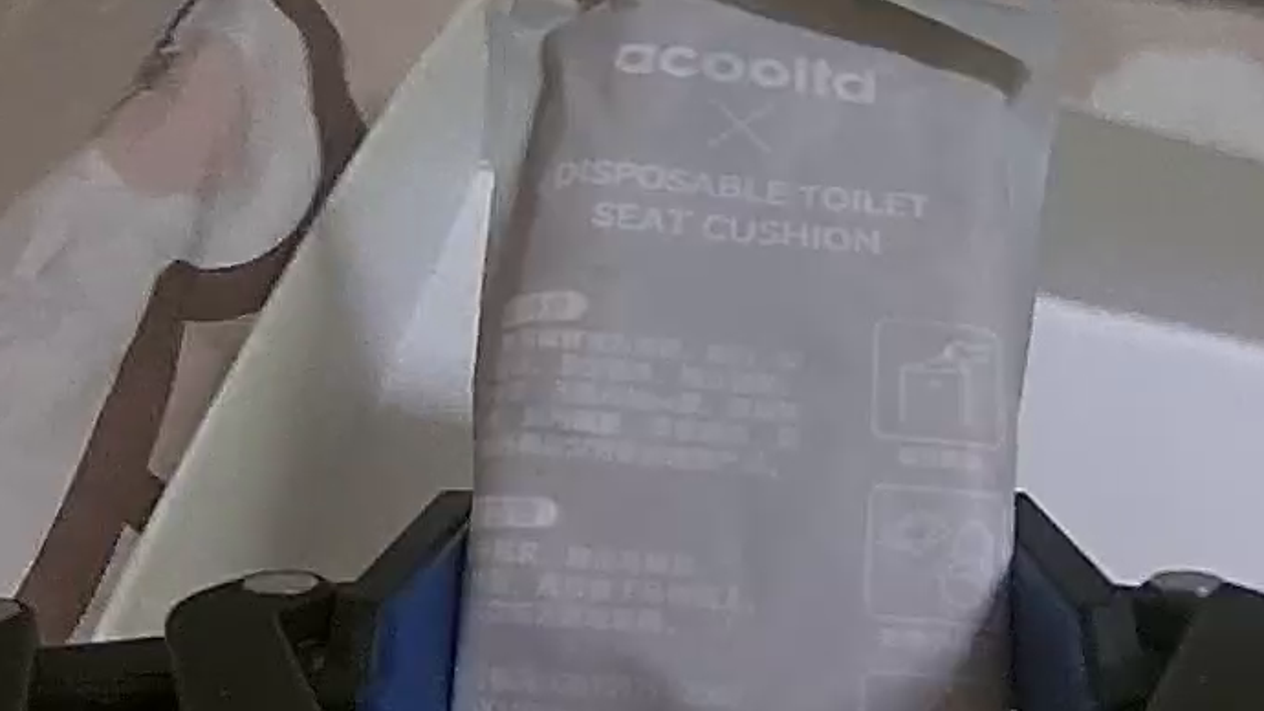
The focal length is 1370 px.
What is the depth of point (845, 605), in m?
0.135
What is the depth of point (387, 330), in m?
0.268
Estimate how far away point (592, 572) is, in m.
0.136
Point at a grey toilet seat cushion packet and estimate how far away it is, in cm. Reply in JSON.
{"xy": [731, 666], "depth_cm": 13.2}
